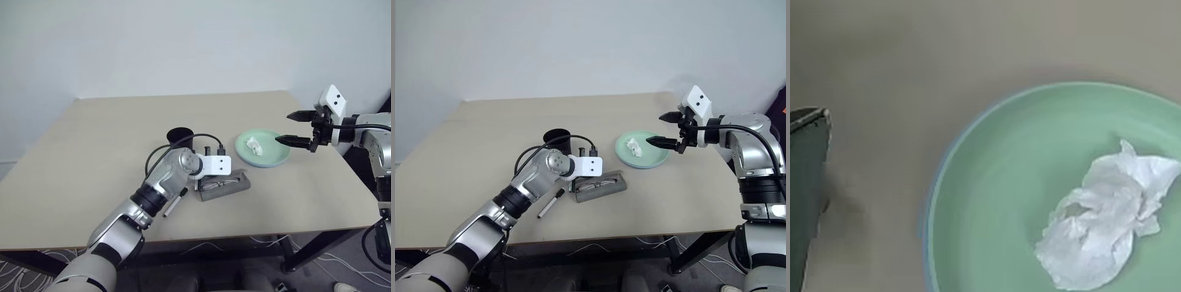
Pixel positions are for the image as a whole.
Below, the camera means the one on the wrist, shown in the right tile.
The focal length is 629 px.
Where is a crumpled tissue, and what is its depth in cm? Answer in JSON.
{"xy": [1108, 216], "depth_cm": 28.9}
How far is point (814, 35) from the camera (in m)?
0.335
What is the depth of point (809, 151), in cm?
9.7
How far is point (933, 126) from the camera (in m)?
0.319
